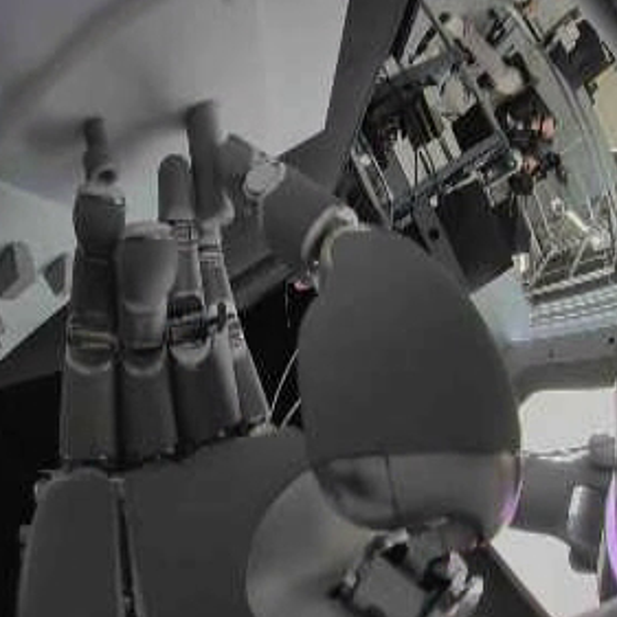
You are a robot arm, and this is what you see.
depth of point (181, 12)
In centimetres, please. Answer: around 6.8 centimetres
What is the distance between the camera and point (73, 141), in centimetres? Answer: around 8.1 centimetres
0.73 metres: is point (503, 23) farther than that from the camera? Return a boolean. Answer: true
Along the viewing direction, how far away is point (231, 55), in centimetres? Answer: around 10.0 centimetres
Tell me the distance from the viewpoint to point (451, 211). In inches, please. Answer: around 43.9 inches
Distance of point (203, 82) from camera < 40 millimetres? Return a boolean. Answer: false
